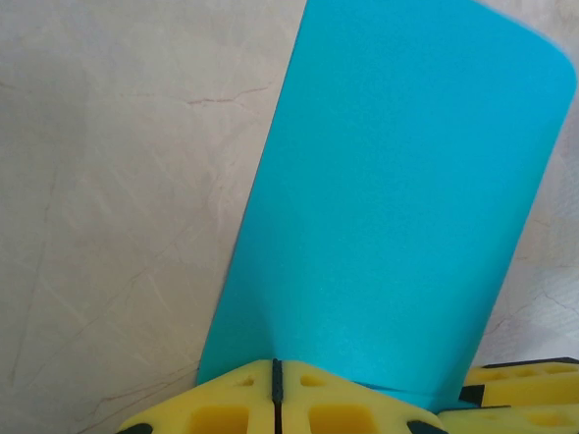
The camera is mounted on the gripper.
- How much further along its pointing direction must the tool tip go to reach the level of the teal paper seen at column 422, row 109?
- 40 millimeters
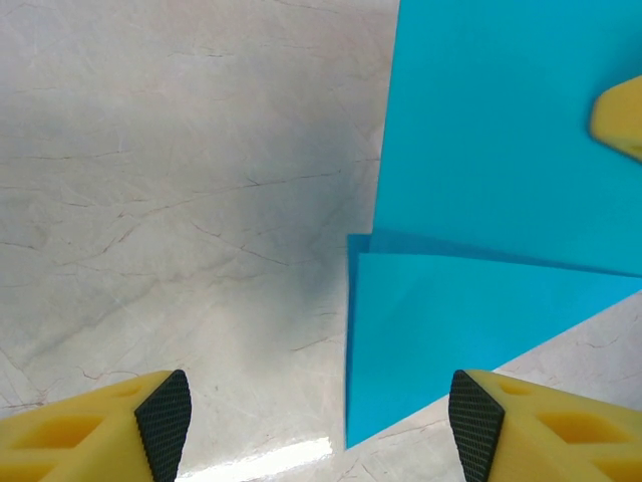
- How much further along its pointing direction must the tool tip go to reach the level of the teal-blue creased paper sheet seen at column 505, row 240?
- 63 millimeters
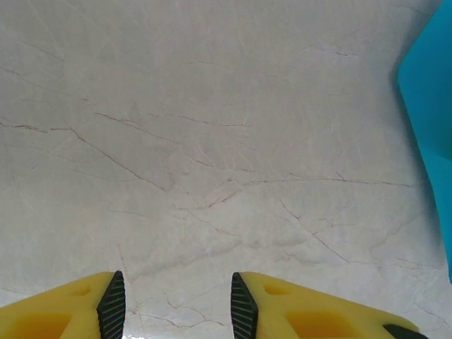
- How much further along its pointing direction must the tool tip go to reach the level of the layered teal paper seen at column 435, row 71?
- 166 millimeters
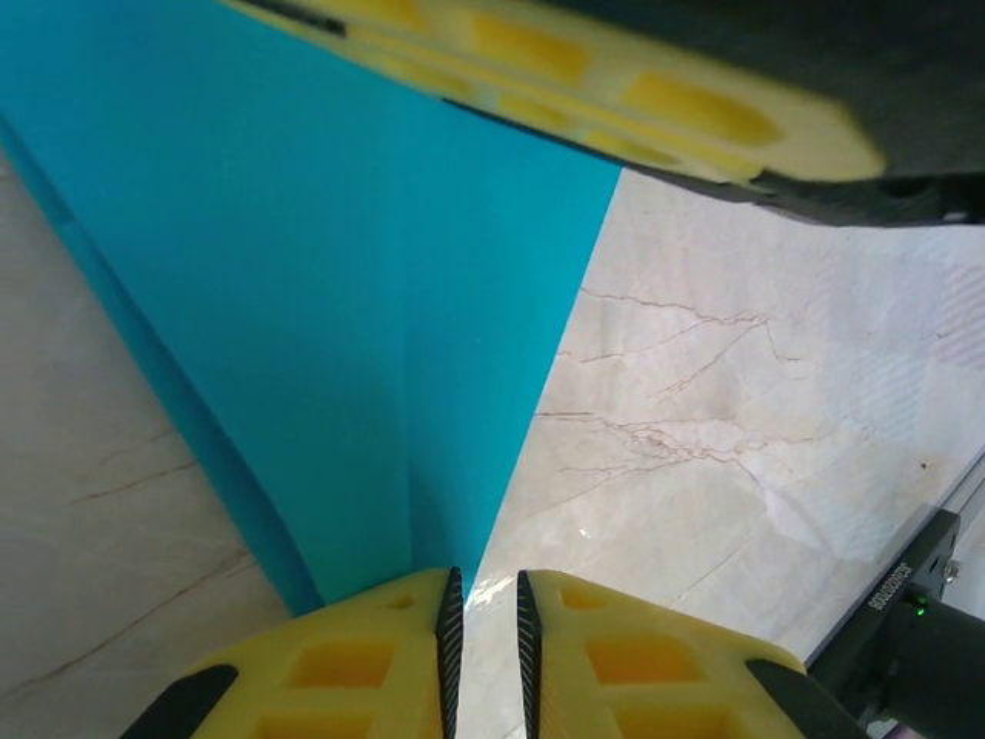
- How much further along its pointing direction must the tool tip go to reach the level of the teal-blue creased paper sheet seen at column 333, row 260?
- 5 millimeters
